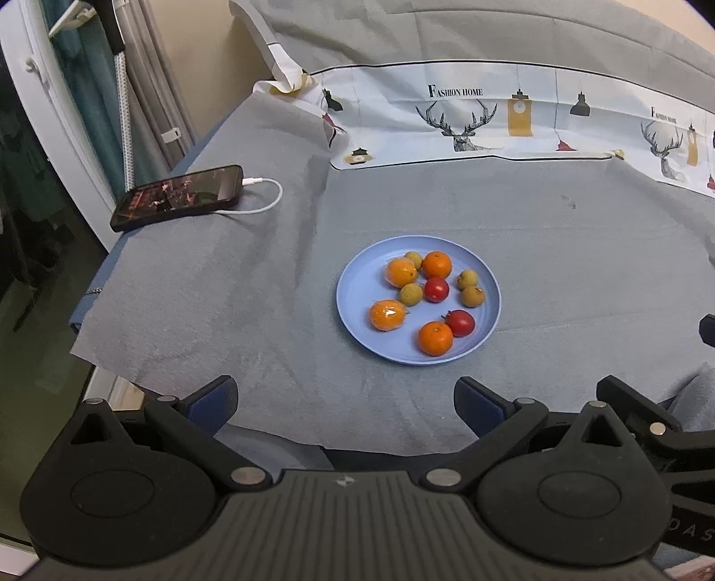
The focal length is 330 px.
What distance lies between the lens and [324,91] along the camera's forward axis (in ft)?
1.96

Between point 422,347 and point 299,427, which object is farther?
point 422,347

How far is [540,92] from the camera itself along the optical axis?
1.823ft

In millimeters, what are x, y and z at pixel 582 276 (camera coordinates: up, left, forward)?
(31, -341, 396)

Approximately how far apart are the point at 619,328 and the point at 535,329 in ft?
0.44

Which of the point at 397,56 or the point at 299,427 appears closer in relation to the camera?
the point at 299,427

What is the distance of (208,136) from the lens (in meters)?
0.45

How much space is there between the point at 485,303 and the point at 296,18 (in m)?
0.69

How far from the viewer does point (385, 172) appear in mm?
608

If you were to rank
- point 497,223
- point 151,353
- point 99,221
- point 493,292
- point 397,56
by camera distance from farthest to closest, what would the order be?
1. point 99,221
2. point 397,56
3. point 497,223
4. point 493,292
5. point 151,353

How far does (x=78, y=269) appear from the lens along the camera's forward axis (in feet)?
2.82

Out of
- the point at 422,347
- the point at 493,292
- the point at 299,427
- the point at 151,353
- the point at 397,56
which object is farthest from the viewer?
the point at 397,56

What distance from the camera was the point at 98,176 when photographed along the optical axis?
29.46 inches

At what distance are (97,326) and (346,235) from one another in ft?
1.20

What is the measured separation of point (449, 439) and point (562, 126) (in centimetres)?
75.4

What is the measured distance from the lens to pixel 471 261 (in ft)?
1.36

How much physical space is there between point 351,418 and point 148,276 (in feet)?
0.80

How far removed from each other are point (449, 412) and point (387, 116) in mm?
619

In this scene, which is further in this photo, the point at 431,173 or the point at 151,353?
the point at 431,173

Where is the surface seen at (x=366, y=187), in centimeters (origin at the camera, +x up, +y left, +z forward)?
(20.2, -3.2, 58.1)

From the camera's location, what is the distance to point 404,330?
1.240 ft

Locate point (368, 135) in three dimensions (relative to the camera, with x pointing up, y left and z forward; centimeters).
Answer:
(36.5, -4.4, 68.1)

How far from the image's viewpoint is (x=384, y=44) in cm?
54.7
